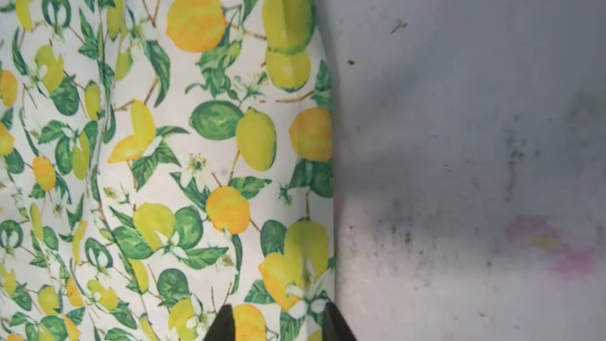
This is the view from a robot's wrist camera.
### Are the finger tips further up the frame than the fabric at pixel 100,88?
no

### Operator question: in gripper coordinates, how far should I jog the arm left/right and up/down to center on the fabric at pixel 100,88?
left: 3.7 inches; up: 1.9 inches

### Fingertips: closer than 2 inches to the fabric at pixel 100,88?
no

